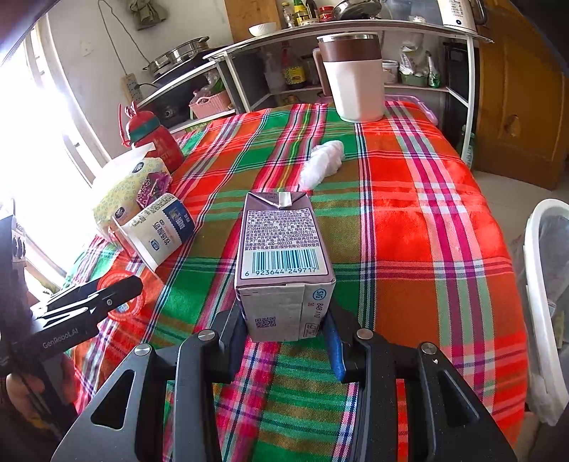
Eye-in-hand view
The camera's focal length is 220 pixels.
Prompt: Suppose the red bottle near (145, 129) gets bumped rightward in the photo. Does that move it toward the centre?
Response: yes

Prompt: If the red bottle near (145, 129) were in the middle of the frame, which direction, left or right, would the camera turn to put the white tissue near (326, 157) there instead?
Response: right

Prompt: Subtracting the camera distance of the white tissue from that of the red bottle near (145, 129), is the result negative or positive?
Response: positive

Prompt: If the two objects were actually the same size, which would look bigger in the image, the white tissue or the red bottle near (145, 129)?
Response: the white tissue

